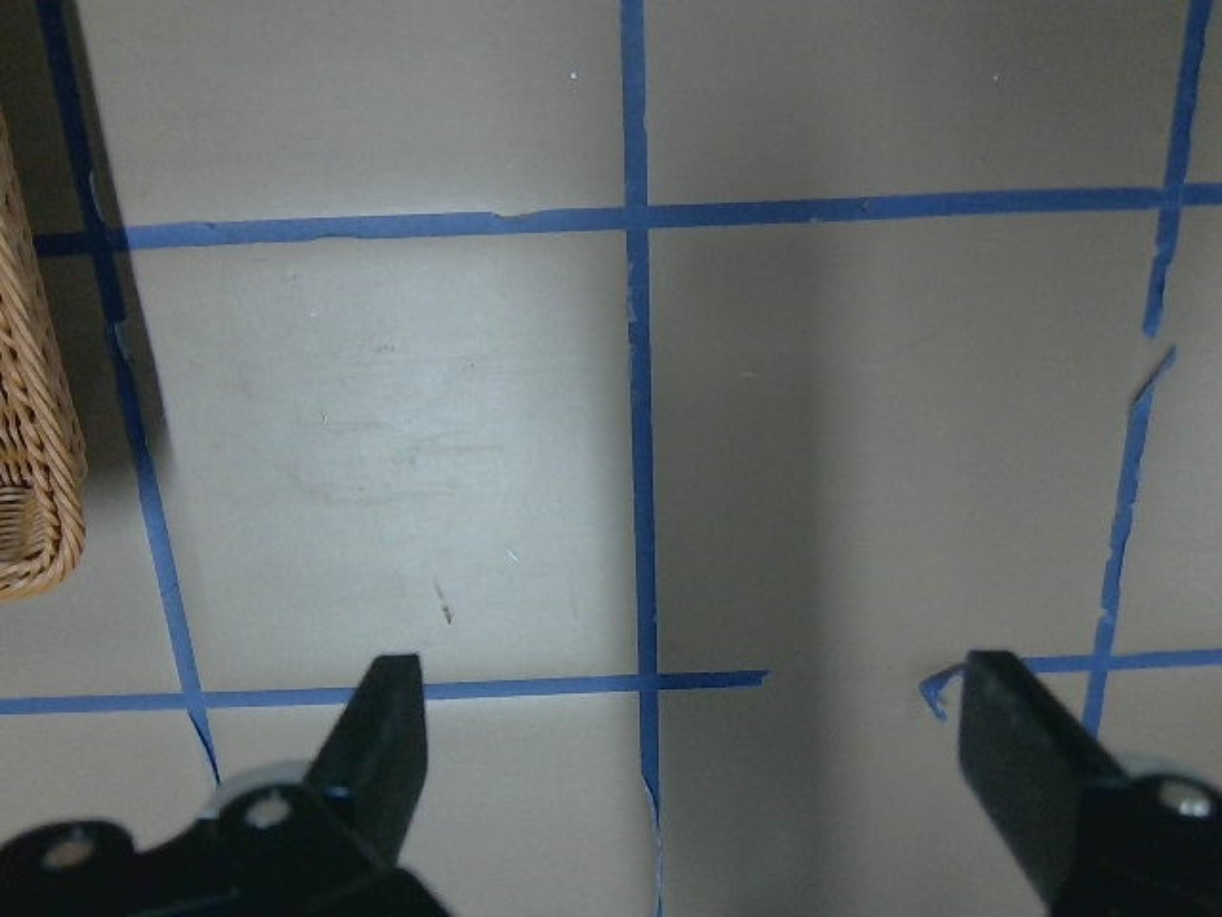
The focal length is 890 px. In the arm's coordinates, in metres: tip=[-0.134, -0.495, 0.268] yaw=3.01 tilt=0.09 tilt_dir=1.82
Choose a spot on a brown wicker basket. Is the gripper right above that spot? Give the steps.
Brown wicker basket: pixel (41, 428)
Where the gripper would land: (643, 371)
Gap right in the picture ~ -0.244 m
Gap up in the picture ~ -0.006 m
Picture right, in the arm's axes = (cos(yaw), sin(yaw)) = (cos(3.01), sin(3.01)) = (-0.991, 0.131)
Picture up, in the arm's axes = (-sin(yaw), cos(yaw)) = (-0.131, -0.991)
Move = gap right * picture right + gap up * picture up = -0.244 * (-0.991, 0.131) + (-0.006) * (-0.131, -0.991) = (0.243, -0.026) m
Goal = tip + move = (-0.134, -0.495) + (0.243, -0.026) = (0.109, -0.521) m
Distance to move = sqrt(0.243**2 + (-0.026)**2) = 0.244 m
Lined up (within 0.02 m)? 0.244 >= 0.02, so no
